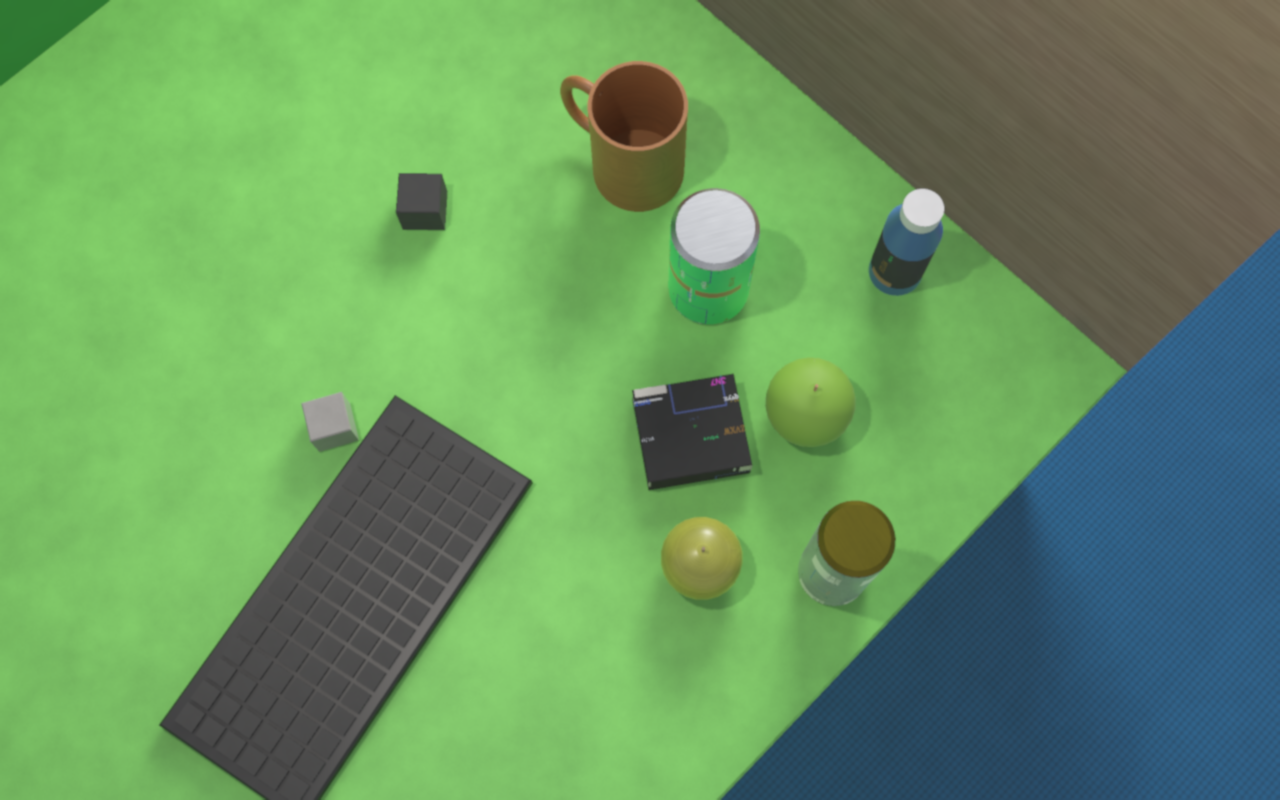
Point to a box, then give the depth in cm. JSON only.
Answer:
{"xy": [691, 432], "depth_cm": 106.1}

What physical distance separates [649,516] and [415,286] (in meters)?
0.271

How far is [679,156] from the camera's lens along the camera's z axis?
109.1cm

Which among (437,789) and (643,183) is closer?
(437,789)

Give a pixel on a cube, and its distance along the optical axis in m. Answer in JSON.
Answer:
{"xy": [330, 421], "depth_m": 1.061}

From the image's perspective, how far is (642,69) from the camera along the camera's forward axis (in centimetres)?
107.0

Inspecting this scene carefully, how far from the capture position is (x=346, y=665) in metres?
1.021

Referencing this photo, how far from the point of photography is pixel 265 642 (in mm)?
1026

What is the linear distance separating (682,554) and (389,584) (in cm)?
22.5

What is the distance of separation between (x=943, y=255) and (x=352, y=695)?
0.583 metres

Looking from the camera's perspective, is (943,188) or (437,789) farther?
(943,188)

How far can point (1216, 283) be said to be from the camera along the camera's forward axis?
4.173 feet

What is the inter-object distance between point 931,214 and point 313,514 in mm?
518

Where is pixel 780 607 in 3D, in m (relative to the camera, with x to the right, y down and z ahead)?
(0.107, 0.158, 1.049)

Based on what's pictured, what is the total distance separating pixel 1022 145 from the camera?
1350 millimetres

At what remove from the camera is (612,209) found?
1.147 metres

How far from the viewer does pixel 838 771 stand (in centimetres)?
187.9

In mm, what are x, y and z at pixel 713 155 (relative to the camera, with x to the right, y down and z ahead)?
(62, -206, 1161)

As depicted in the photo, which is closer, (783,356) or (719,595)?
(719,595)
